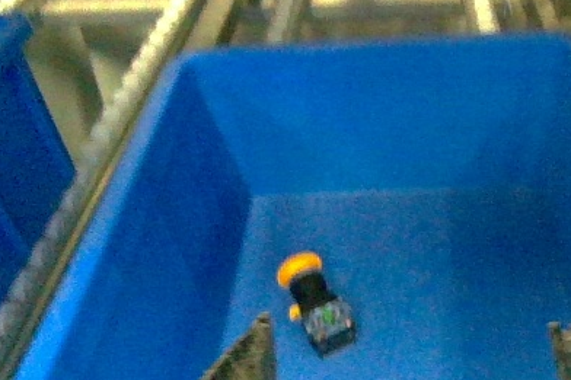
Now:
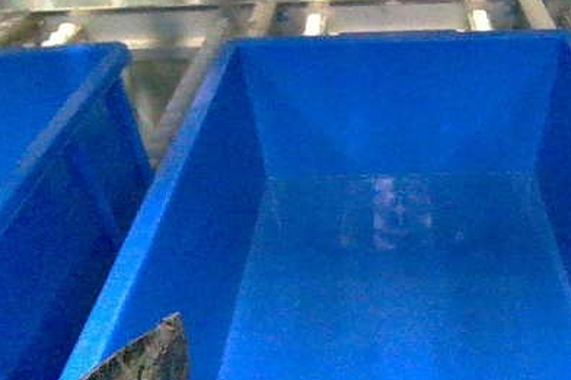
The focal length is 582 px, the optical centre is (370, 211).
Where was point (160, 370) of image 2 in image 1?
on the gripper
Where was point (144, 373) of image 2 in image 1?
on the gripper
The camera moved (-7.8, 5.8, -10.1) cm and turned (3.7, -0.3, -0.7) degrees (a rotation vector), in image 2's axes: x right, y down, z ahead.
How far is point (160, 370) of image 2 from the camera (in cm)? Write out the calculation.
Same point in image 1: it moves with the camera, so can't triangulate
Depth by eye ≈ 8.9 cm
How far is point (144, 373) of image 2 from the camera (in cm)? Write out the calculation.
Same point in image 1: it moves with the camera, so can't triangulate
Depth by eye ≈ 8.5 cm
